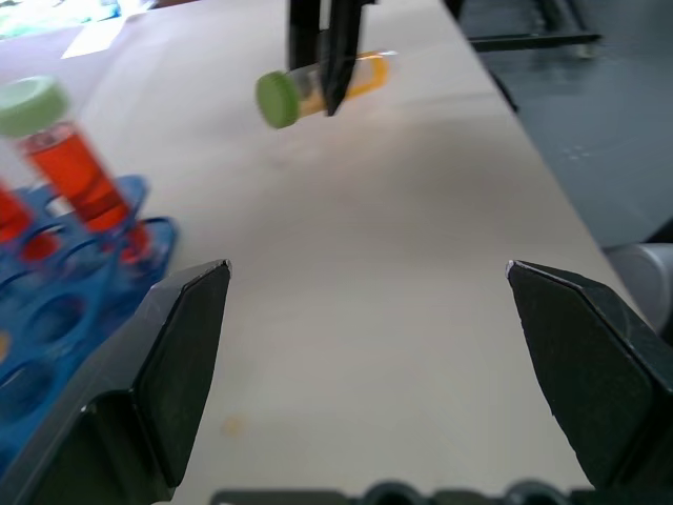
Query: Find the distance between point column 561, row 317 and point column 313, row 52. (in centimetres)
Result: Approximately 25 centimeters
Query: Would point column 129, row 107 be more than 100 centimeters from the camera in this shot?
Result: No
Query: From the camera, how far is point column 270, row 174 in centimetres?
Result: Approximately 31 centimeters
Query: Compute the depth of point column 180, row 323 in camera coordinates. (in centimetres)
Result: Approximately 7 centimeters
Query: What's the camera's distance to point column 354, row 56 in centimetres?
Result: Approximately 24 centimeters
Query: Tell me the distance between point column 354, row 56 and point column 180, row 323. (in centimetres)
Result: Approximately 22 centimeters
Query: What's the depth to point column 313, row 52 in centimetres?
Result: Approximately 28 centimeters
